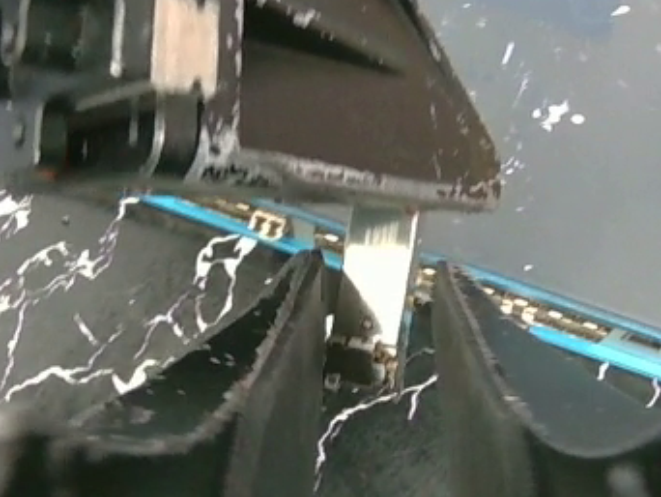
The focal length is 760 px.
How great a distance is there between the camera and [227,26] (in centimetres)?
8.3

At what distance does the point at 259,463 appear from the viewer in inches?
3.01

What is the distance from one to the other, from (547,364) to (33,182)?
0.212ft

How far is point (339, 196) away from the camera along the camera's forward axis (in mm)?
114

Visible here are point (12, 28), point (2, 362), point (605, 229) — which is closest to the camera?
point (12, 28)

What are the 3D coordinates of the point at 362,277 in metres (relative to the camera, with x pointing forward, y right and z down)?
(0.143, 0.006, 0.005)

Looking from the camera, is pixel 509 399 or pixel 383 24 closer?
pixel 509 399

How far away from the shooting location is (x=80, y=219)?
344 millimetres

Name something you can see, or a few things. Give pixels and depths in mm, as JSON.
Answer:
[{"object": "plug", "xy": [377, 258], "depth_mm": 142}]

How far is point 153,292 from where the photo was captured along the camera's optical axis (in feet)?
1.087

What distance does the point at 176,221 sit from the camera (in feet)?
1.124

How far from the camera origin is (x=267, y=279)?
1.090 feet

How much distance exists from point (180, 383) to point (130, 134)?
28mm

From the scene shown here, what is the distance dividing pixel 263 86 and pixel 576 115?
238 millimetres

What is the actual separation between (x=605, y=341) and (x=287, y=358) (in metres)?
0.232

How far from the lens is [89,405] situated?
0.316m

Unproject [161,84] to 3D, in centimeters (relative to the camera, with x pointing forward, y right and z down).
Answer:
(7.4, -1.6, -1.6)

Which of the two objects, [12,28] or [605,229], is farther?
[605,229]
